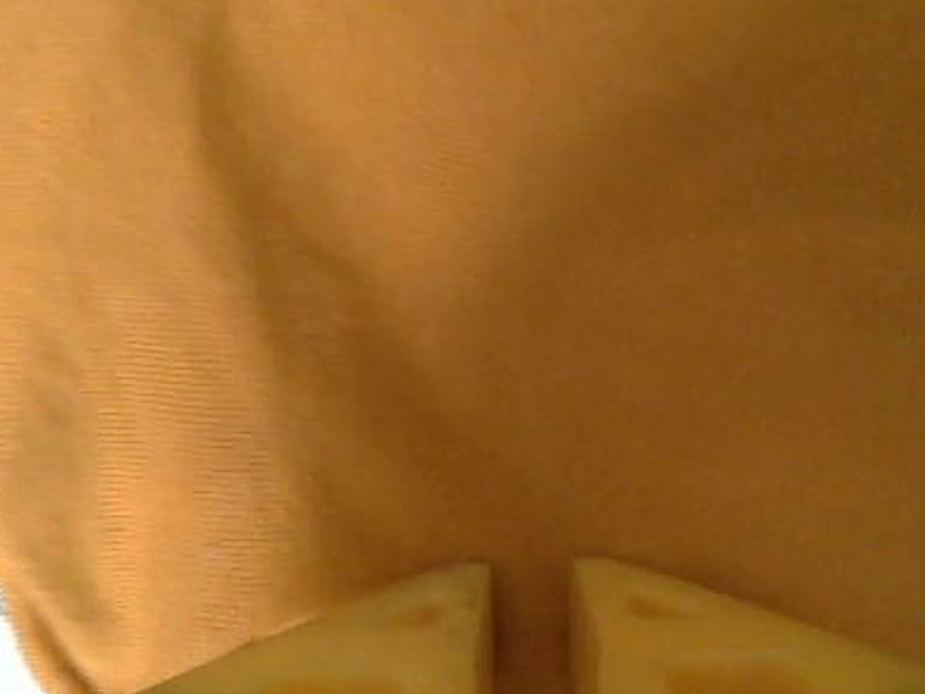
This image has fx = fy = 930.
For the fingertips to meet the cloth at pixel (x=361, y=132), what sideways, vertical and forward/back shift is required? (in millimeters) Answer in a sentence.
Move 16mm to the left, 46mm up and 12mm forward.
